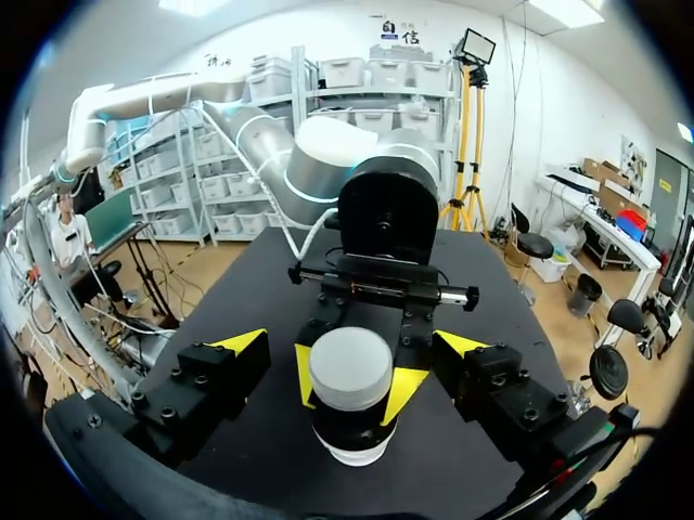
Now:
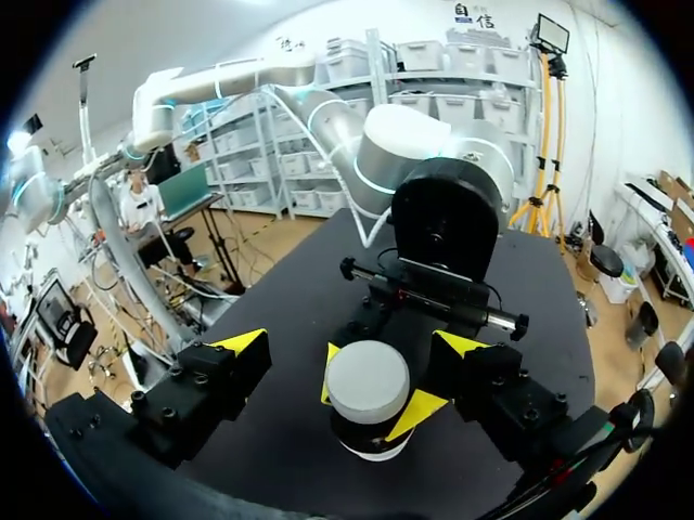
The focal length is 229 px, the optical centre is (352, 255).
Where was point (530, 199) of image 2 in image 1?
[451, 202]
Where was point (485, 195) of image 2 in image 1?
[427, 185]
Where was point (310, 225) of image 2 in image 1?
[234, 250]
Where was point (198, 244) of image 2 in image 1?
[126, 278]
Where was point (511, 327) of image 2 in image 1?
[463, 299]
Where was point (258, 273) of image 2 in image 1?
[189, 304]
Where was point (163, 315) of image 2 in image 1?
[104, 358]
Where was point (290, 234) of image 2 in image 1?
[214, 261]
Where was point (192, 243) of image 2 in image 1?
[120, 278]
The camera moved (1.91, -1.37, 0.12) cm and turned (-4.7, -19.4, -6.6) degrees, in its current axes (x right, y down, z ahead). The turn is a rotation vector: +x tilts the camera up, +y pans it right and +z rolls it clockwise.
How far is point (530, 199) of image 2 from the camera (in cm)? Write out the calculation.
Same point in image 1: (451, 202)
Lens distortion: too large to triangulate
Estimated depth ≈ 120.1 cm
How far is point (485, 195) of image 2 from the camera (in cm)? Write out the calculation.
Same point in image 1: (427, 185)
Lens distortion: too large to triangulate
Estimated depth ≈ 9.9 cm
